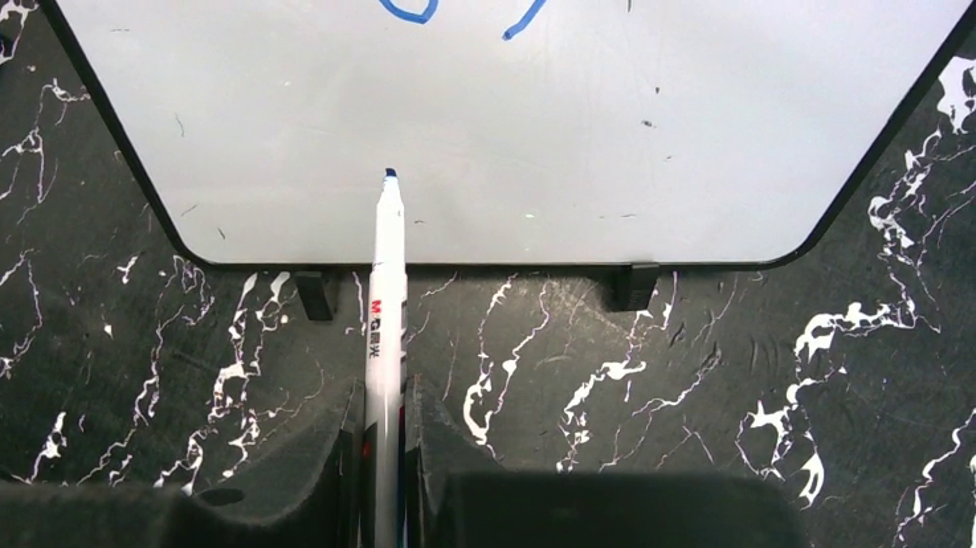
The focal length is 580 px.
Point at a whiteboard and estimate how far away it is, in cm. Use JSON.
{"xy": [646, 133], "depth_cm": 21.2}
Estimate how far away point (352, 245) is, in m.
0.270
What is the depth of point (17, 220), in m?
0.315
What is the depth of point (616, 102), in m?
0.203
